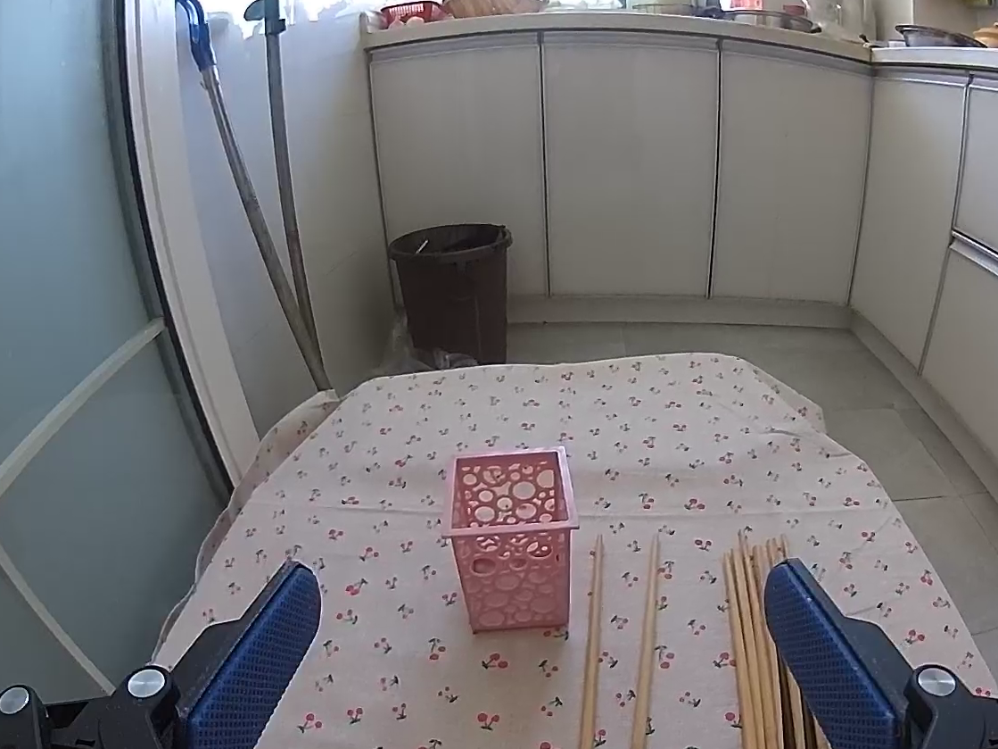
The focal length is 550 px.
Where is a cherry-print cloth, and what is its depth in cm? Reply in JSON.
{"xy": [418, 736], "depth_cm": 28.5}
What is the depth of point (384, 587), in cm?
38.7
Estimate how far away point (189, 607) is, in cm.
35.6
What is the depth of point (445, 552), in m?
0.418
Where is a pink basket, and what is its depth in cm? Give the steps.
Pixel: (512, 503)
Edges: (506, 452), (519, 627)
Span in the image = √((519 - 506)² + (627 - 452)²) = 175 px
True span ≈ 11.7 cm
Depth = focal length · true span / span in the image = 550 · 11.7 / 175 = 36.8 cm
